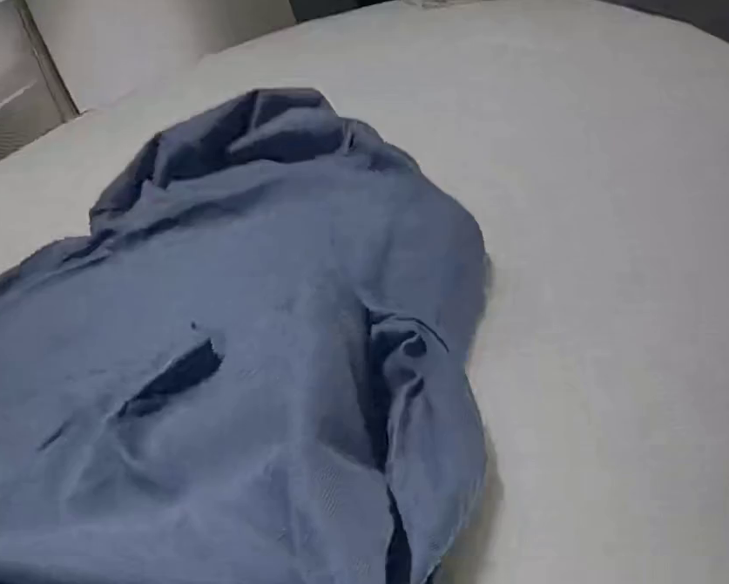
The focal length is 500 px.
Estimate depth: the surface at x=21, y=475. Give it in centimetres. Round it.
17 centimetres
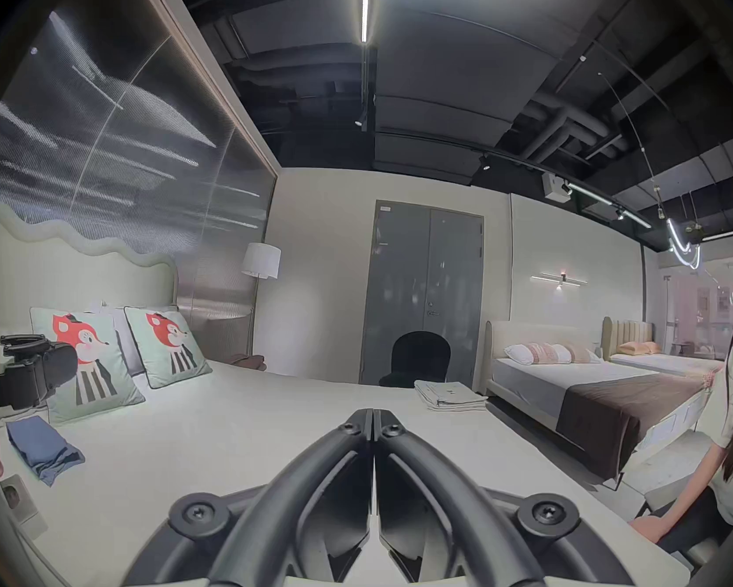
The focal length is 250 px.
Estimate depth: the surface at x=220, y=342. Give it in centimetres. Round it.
219 centimetres
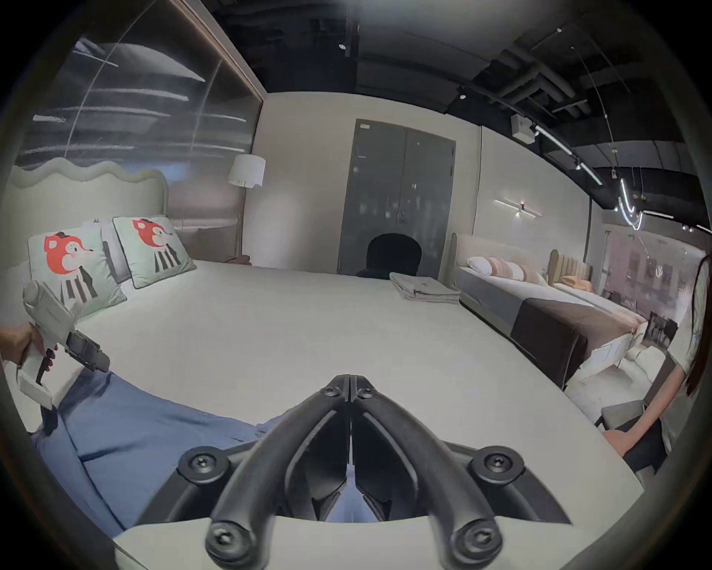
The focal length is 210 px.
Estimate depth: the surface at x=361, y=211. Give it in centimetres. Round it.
263 centimetres
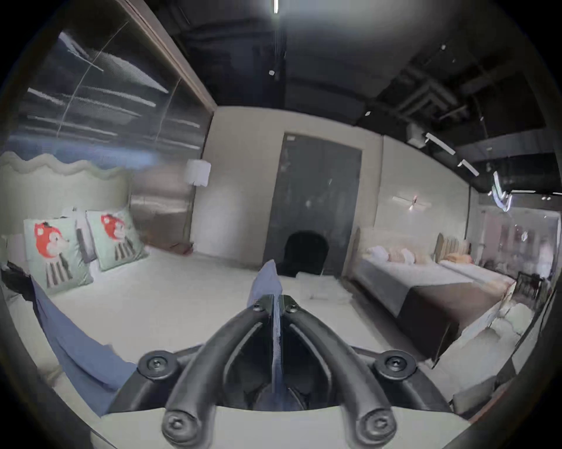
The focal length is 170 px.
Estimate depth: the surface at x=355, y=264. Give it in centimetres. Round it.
264 centimetres
